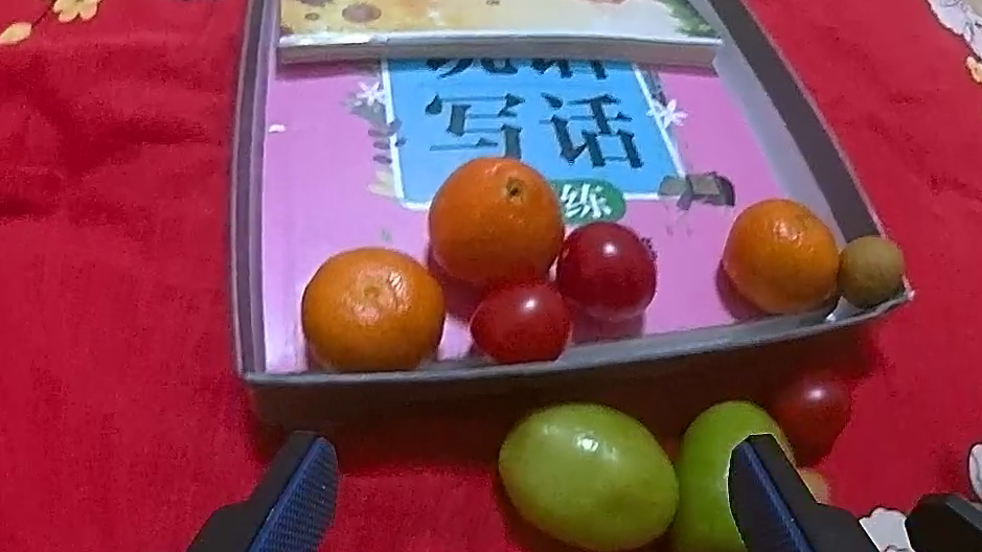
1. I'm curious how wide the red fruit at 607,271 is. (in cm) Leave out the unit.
3.0
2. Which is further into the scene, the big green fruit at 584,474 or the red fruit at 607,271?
red fruit
